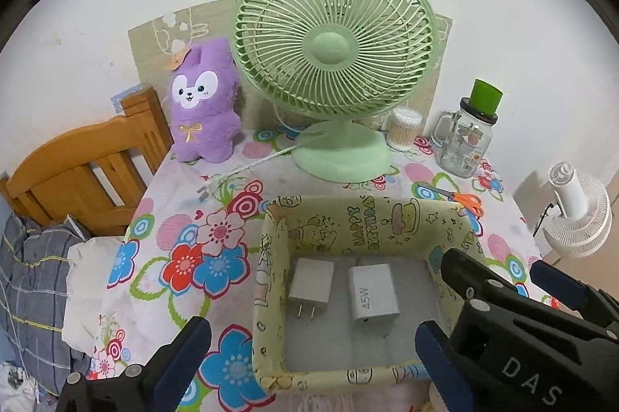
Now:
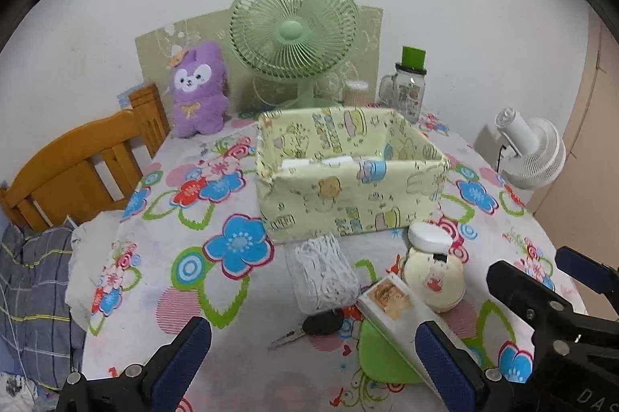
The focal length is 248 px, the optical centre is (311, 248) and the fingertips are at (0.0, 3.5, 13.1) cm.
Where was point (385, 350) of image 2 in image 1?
out of view
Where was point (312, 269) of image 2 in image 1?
out of view
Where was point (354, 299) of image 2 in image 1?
out of view
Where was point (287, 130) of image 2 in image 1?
[308, 222]
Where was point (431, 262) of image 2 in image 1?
out of view
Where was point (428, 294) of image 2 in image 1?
out of view
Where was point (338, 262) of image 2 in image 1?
out of view
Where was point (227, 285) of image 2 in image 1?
out of view
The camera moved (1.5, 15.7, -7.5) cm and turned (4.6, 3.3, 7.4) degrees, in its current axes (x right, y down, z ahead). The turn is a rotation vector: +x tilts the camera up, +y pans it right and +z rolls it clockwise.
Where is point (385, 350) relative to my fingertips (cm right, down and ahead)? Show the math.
In image 1: out of view, so can't triangulate
Estimated depth ≈ 19.6 cm
Right of the camera ≈ 6.5 cm
Down from the camera ≈ 8.9 cm
Offset = (right, down, depth) - fingertips = (6.5, 8.9, 19.6) - (0.0, 3.5, 13.1) = (6.5, 5.4, 6.5) cm
Between the fingers? no
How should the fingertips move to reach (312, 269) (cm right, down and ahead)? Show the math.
In image 1: out of view, so can't triangulate
Estimated depth ≈ 23.2 cm
Right of the camera = (x - centre x) × depth / focal length = (312 - 311) × 23.2 / 248 = 0.1 cm
Down from the camera = (y - centre y) × depth / focal length = (269 - 248) × 23.2 / 248 = 2.0 cm
Offset = (right, down, depth) - fingertips = (0.1, 2.0, 23.2) - (0.0, 3.5, 13.1) = (0.1, -1.5, 10.1) cm
Between the fingers? no
